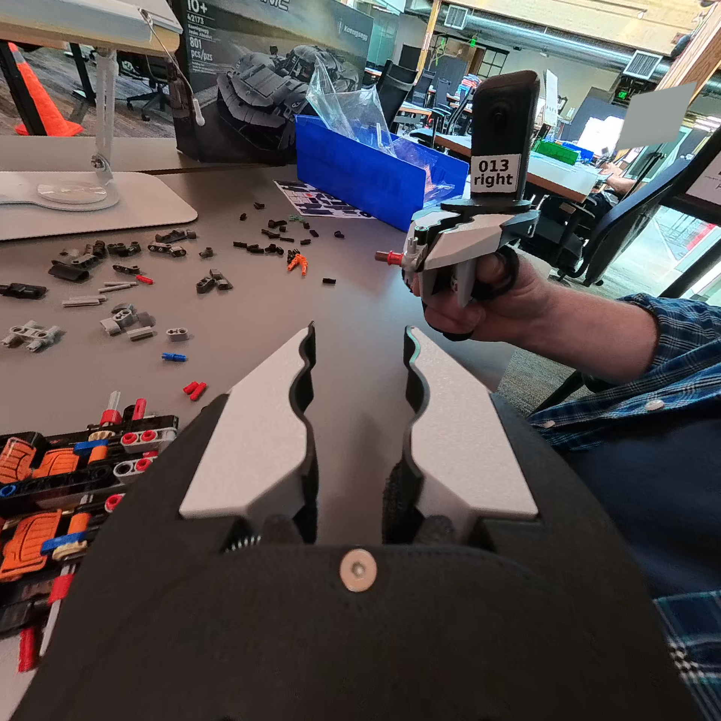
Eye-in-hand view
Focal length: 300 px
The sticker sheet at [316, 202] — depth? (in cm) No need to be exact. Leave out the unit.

55

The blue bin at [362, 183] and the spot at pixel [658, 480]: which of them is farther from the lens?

blue bin at [362, 183]

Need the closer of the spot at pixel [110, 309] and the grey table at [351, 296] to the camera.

spot at pixel [110, 309]

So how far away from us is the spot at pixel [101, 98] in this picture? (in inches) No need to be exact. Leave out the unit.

14

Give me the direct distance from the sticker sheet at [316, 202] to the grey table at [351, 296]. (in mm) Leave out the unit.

288

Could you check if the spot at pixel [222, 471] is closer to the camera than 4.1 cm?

no

